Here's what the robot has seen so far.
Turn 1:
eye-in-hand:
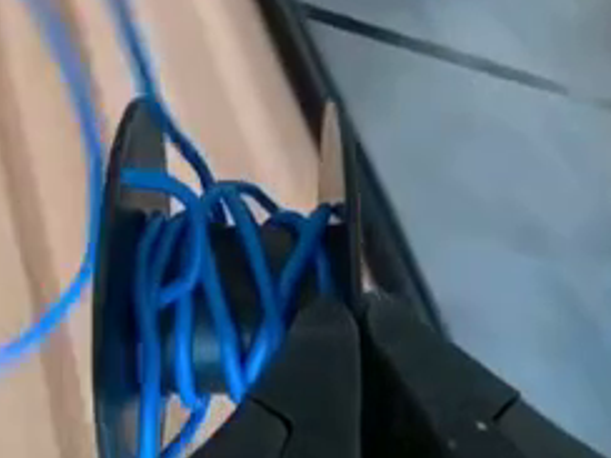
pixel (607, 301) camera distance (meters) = 2.4
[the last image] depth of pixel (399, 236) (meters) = 0.5
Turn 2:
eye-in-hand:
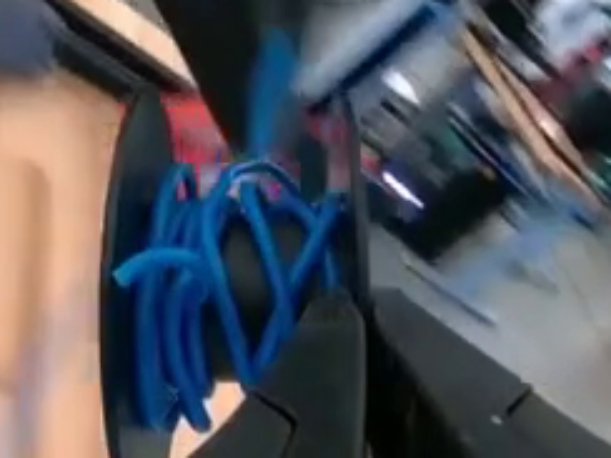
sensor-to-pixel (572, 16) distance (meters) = 3.7
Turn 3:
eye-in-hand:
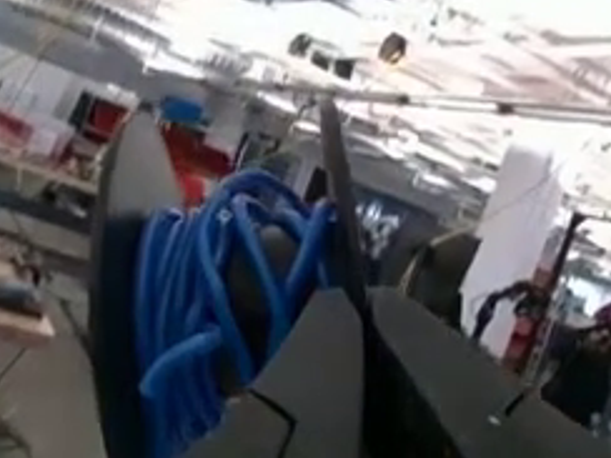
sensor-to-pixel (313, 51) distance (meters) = 5.4
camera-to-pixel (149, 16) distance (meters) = 5.2
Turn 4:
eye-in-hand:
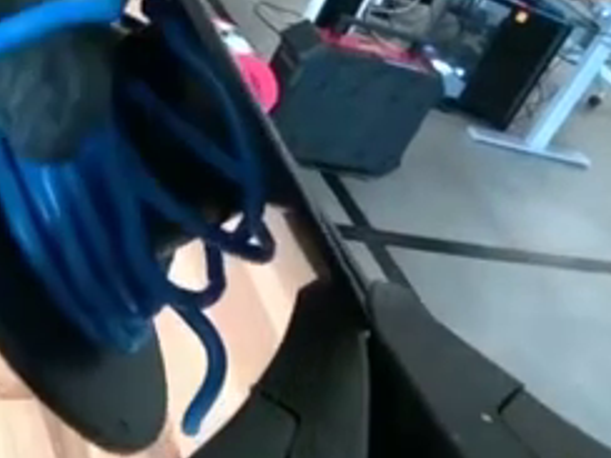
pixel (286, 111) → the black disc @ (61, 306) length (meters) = 2.1
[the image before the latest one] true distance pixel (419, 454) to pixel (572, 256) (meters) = 4.1
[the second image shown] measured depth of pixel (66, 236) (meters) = 0.5
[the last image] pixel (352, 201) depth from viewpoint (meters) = 2.4
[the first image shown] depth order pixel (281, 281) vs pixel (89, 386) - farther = pixel (89, 386)
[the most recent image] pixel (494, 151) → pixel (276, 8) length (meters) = 1.1
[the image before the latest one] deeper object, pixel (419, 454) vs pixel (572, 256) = pixel (572, 256)
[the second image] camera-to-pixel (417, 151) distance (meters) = 3.6
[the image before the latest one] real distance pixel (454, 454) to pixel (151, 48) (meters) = 5.4
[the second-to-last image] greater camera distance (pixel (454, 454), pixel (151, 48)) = pixel (151, 48)
